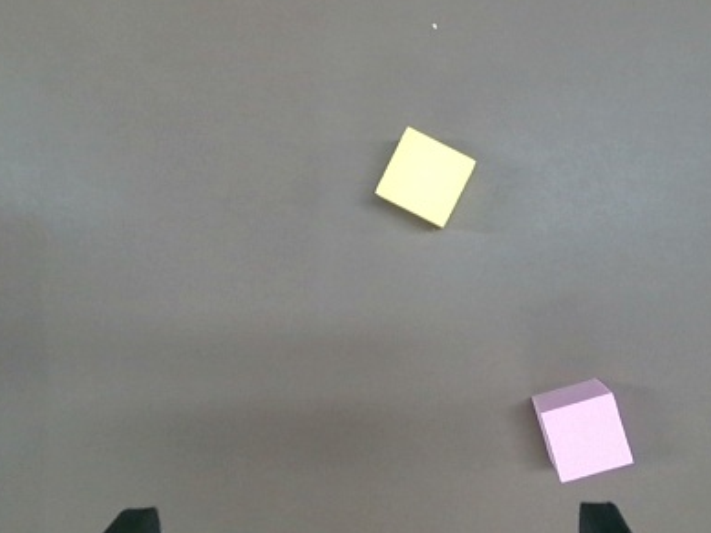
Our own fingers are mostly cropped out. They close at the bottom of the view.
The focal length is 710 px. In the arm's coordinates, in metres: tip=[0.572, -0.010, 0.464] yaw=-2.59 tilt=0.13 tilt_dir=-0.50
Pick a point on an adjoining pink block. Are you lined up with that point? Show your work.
Adjoining pink block: at (582, 422)
Going straight down, the gripper lands at: (435, 324)
Error right in the picture ≈ 0.119 m
Error up in the picture ≈ -0.074 m
Picture right, in the arm's axes = (cos(yaw), sin(yaw)) = (cos(-2.59), sin(-2.59)) = (-0.852, -0.524)
Picture up, in the arm's axes = (-sin(yaw), cos(yaw)) = (0.524, -0.852)
Move = error right × picture right + error up × picture up = 0.119 × (-0.852, -0.524) + (-0.074) × (0.524, -0.852) = (-0.140, 0.001) m
Goal = tip + move = (0.572, -0.010) + (-0.140, 0.001) = (0.432, -0.009) m
Distance to move = √((-0.140)² + 0.001²) = 0.140 m
Lined up (within 0.02 m)? 0.140 ≥ 0.02, so no
